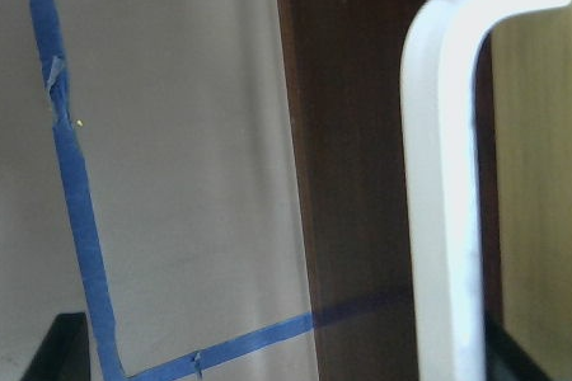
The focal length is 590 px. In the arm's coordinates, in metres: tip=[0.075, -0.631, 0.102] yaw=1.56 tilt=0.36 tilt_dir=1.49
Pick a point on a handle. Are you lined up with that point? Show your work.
Handle: at (440, 211)
Going straight down, the gripper lands at: (161, 213)
Error right in the picture ~ 0.019 m
Error up in the picture ~ 0.042 m
Picture right, in the arm's axes = (cos(yaw), sin(yaw)) = (cos(1.56), sin(1.56)) = (0.011, 1.000)
Picture up, in the arm's axes = (-sin(yaw), cos(yaw)) = (-1.000, 0.011)
Move = error right * picture right + error up * picture up = 0.019 * (0.011, 1.000) + 0.042 * (-1.000, 0.011) = (-0.042, 0.019) m
Target = tip + move = (0.075, -0.631) + (-0.042, 0.019) = (0.033, -0.612) m
Length of the move = sqrt((-0.042)**2 + 0.019**2) = 0.046 m
Lined up (within 0.02 m)? 0.046 >= 0.02, so no
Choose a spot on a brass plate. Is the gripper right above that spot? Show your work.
Brass plate: at (558, 123)
Going straight down, the gripper lands at: (161, 213)
Error right in the picture ~ 0.044 m
Error up in the picture ~ 0.058 m
Picture right, in the arm's axes = (cos(yaw), sin(yaw)) = (cos(1.56), sin(1.56)) = (0.011, 1.000)
Picture up, in the arm's axes = (-sin(yaw), cos(yaw)) = (-1.000, 0.011)
Move = error right * picture right + error up * picture up = 0.044 * (0.011, 1.000) + 0.058 * (-1.000, 0.011) = (-0.058, 0.045) m
Target = tip + move = (0.075, -0.631) + (-0.058, 0.045) = (0.017, -0.586) m
Length of the move = sqrt((-0.058)**2 + 0.045**2) = 0.073 m
Lined up (within 0.02 m)? 0.073 >= 0.02, so no
